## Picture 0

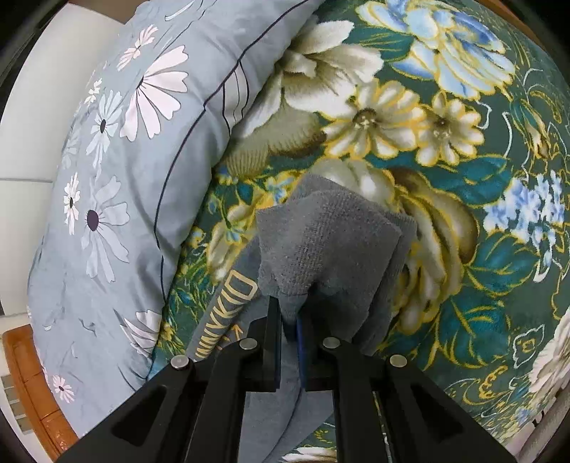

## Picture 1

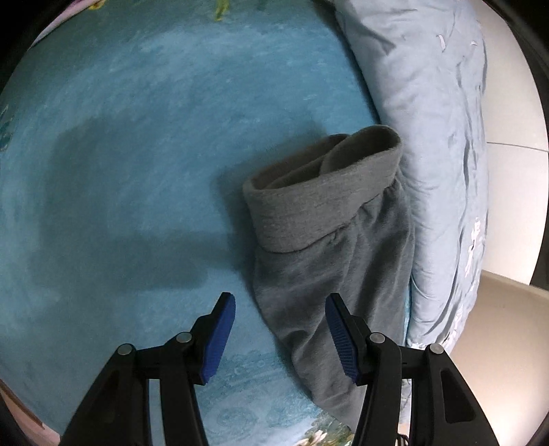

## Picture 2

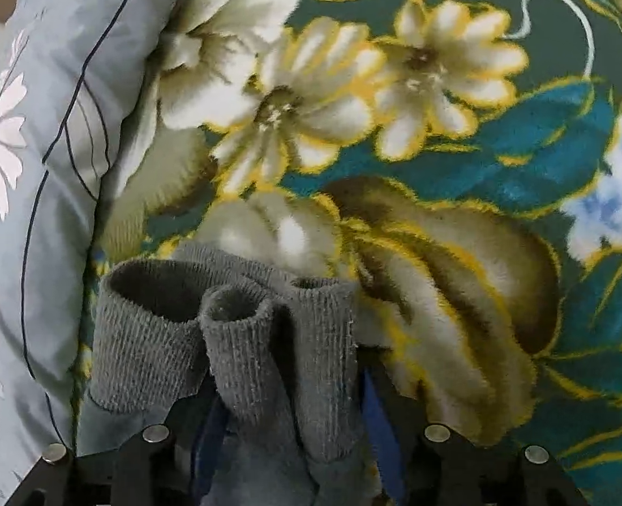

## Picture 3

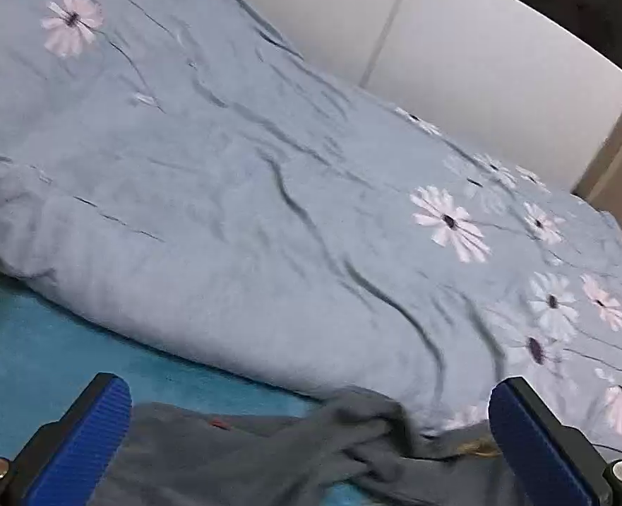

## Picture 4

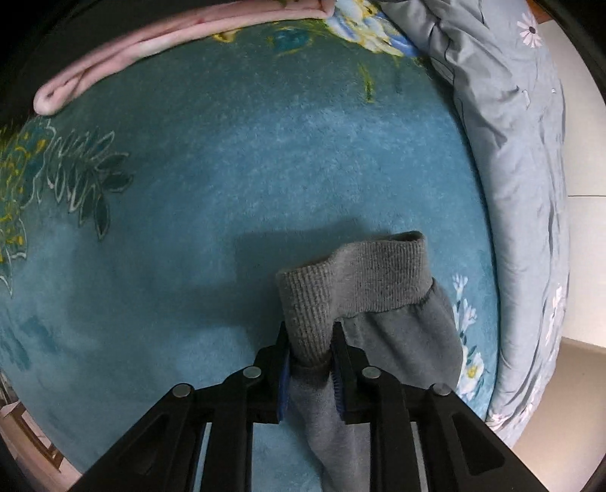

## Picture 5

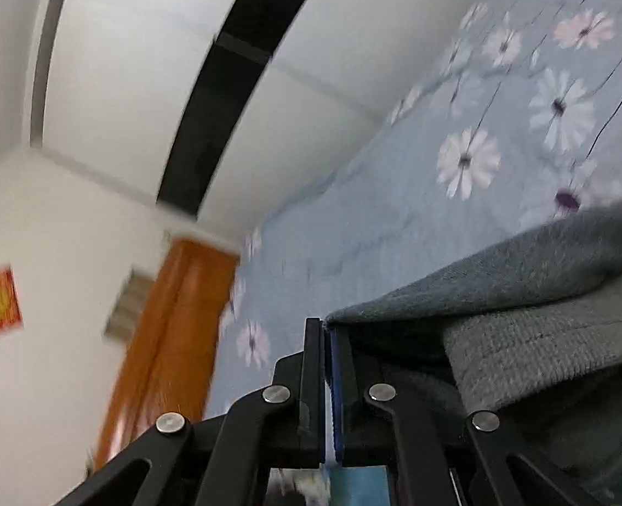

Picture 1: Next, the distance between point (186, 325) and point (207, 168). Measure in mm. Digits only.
115
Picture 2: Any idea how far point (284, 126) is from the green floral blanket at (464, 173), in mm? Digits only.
72
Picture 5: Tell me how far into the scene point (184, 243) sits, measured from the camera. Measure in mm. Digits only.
1666
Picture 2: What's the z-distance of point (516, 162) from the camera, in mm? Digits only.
95
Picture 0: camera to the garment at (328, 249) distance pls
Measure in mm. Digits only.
103
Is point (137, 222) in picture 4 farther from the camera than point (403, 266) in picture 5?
No
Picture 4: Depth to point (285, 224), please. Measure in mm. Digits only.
136
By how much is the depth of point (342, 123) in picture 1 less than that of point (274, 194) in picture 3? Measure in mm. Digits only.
584
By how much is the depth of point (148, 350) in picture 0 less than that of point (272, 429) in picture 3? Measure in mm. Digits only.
228
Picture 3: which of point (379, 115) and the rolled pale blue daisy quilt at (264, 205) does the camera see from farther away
point (379, 115)
